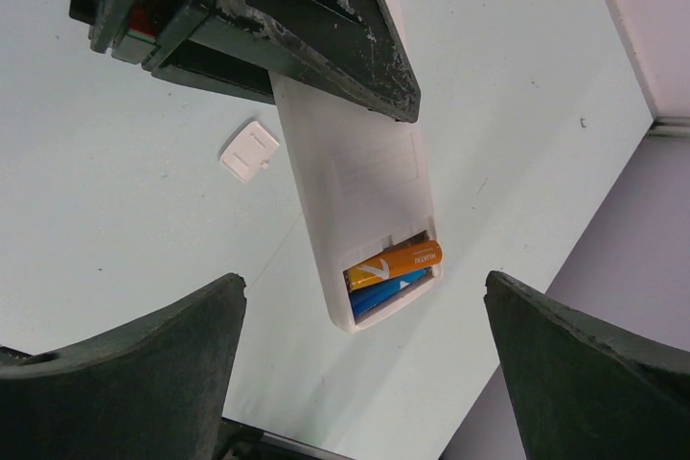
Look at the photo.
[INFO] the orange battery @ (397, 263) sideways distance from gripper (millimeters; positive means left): -13
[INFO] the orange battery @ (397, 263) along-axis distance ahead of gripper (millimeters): 9
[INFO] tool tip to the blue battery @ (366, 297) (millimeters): 11
